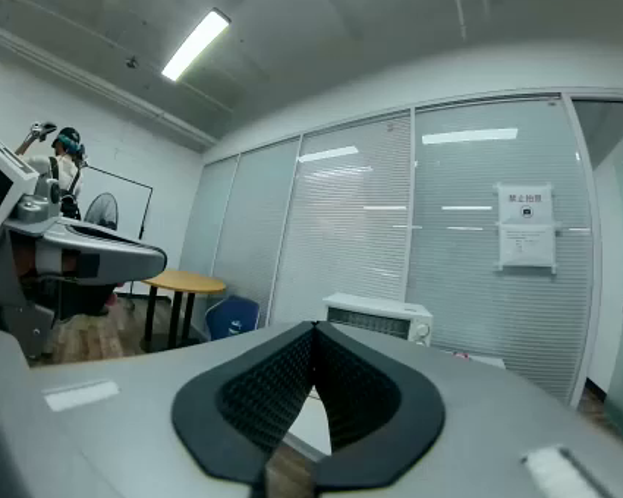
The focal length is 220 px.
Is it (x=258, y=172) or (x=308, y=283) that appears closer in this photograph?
(x=308, y=283)

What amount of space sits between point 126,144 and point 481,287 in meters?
4.23

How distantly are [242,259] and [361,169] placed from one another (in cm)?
146.0

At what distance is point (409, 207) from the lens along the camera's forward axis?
4.251 ft

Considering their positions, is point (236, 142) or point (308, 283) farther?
point (236, 142)

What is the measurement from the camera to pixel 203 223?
114.36 inches

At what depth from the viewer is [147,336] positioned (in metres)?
1.89

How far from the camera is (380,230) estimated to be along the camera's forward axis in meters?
1.41

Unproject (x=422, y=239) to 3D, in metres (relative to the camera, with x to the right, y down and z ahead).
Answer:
(0.666, -0.045, 1.240)

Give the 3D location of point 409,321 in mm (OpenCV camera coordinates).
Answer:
(350, 269, 754)

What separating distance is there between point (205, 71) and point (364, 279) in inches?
140.61

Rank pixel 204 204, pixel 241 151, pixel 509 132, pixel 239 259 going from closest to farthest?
pixel 509 132, pixel 239 259, pixel 241 151, pixel 204 204

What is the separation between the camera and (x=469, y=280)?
106.1 centimetres

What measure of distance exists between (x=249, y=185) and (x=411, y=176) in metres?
1.73

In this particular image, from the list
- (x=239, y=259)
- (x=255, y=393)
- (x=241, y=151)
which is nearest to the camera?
(x=255, y=393)

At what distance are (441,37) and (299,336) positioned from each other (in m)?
2.38

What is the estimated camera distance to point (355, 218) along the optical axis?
5.008 ft

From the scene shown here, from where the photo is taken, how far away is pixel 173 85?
2590 mm

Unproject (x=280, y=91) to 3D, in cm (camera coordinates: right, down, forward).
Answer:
(-40.8, -197.4, 235.8)

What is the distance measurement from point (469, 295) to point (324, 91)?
2172mm

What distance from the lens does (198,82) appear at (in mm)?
2726

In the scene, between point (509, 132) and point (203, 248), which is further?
point (203, 248)

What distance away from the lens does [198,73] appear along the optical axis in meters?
2.54
